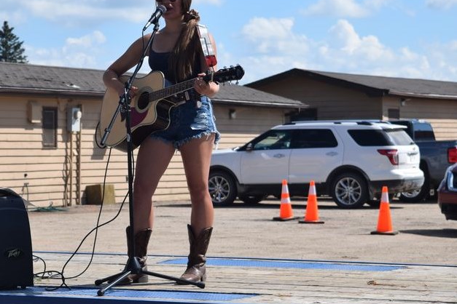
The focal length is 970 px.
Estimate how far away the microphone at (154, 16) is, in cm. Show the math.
Edges: (161, 5), (144, 31)
Real size across the view: about 18.2 cm
Size in the image = sqrt((161 - 144)^2 + (31 - 5)^2) = 31 px
Distance = focal length * real size / size in the image = 970 * 18.2 / 31 = 569.5 cm
